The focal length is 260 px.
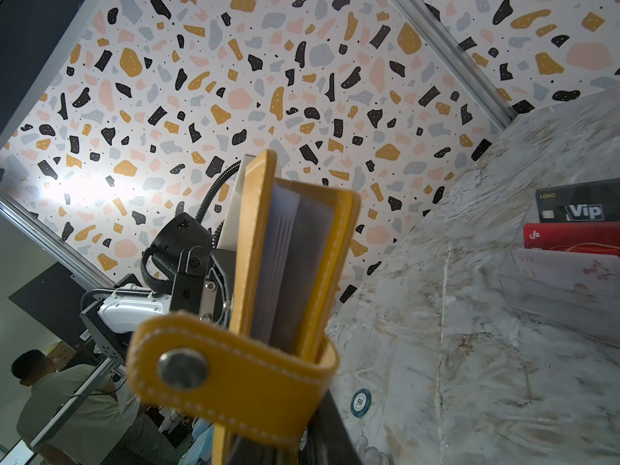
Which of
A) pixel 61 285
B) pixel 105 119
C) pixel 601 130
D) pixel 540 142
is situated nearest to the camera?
pixel 601 130

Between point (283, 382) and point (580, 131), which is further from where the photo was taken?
point (580, 131)

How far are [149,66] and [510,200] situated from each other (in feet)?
2.789

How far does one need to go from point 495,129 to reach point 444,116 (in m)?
0.136

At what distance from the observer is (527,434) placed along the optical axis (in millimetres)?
247

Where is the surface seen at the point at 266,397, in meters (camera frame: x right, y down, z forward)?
(-0.010, 0.036, 0.060)

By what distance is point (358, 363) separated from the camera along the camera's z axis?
486mm

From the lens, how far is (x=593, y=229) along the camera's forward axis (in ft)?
0.866

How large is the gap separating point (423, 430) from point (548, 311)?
0.186 meters

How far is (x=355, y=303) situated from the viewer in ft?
2.103

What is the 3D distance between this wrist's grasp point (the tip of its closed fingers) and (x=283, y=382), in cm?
3.7

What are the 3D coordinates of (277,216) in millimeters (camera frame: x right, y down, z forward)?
(-9, -4, 74)

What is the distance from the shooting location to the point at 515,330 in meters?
0.317

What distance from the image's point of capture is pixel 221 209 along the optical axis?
70.8cm

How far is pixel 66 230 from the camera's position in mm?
683

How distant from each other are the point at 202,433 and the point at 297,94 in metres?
0.959

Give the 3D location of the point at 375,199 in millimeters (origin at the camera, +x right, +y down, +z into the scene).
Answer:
(176, -85, 723)

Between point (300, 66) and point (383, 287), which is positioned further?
point (300, 66)

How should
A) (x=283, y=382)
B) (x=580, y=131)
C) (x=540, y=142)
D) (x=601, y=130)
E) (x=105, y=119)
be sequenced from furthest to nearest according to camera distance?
(x=105, y=119), (x=540, y=142), (x=580, y=131), (x=601, y=130), (x=283, y=382)

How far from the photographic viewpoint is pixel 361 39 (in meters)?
0.652

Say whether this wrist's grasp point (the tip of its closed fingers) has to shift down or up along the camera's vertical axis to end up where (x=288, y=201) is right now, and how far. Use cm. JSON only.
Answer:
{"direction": "up", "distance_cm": 5.8}

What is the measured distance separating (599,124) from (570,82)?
0.518 feet

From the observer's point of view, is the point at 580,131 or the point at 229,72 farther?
the point at 229,72

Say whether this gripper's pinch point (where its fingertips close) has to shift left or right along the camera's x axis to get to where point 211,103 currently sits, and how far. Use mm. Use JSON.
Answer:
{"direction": "left", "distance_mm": 253}

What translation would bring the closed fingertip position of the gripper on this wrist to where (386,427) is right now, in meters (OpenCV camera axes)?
(0.107, 0.194, 0.263)

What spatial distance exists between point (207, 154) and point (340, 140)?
359mm

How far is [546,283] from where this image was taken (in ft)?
0.991
